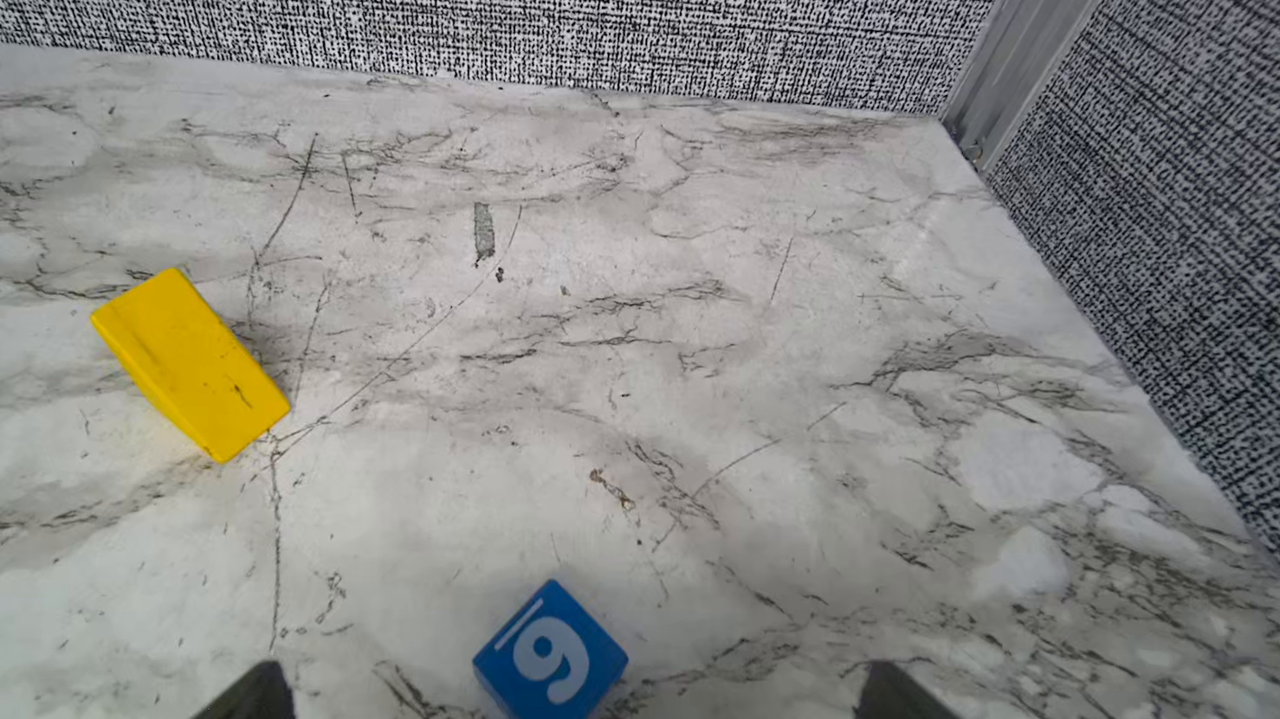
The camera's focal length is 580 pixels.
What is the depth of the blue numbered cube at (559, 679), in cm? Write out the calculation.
True size: about 2.9 cm
Edge pixels: (506, 626), (591, 711)
Apparent size = sqrt((591 - 506)^2 + (711 - 626)^2) = 120 px
Distance from the camera = focal length * true size / apparent size = 580 * 2.9 / 120 = 14.0 cm
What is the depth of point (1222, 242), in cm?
28.2
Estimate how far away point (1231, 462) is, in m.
0.275
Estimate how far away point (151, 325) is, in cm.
18.6
